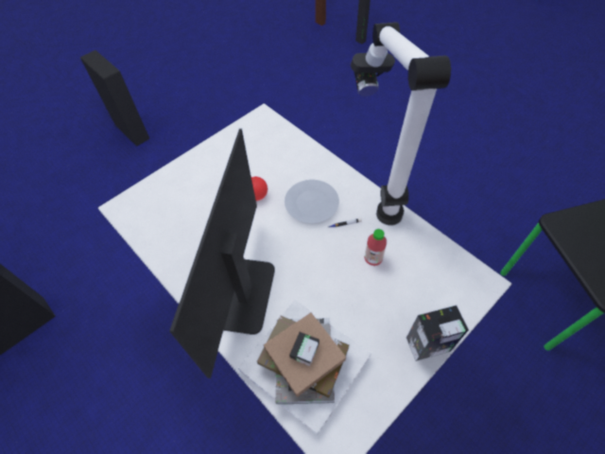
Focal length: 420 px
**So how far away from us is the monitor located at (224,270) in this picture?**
99.9 centimeters.

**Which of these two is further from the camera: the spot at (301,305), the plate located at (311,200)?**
The plate located at (311,200).

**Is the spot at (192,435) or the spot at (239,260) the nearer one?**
The spot at (239,260).

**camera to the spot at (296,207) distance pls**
135.0 centimeters.

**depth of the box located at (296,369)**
96.8 centimeters.

